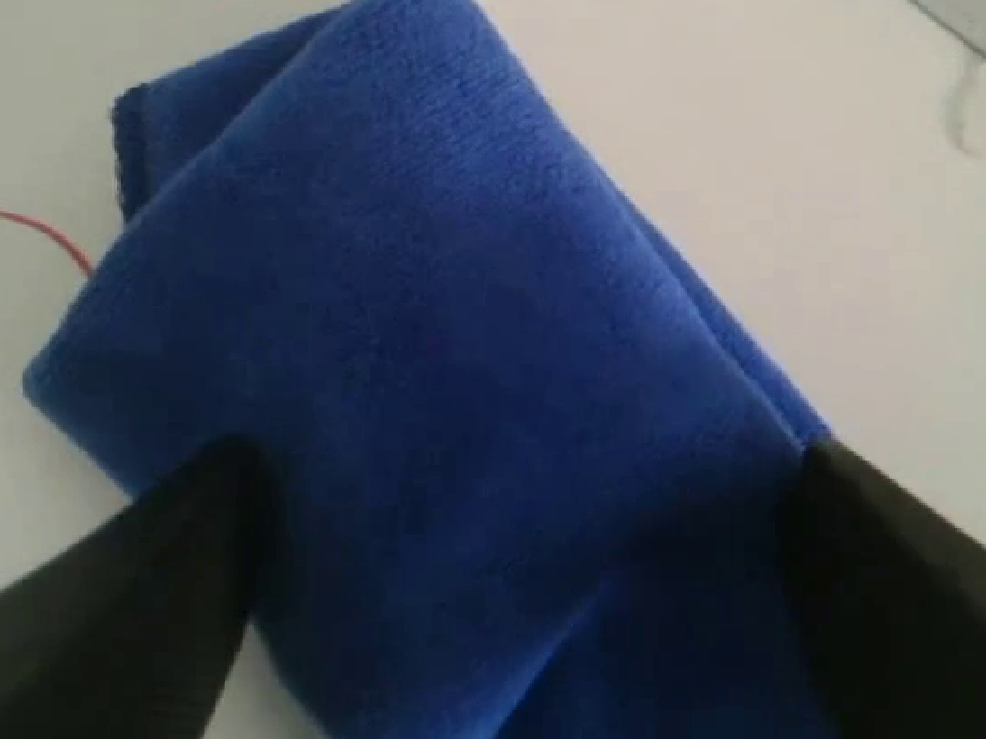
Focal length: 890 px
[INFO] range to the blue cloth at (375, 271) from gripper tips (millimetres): 39
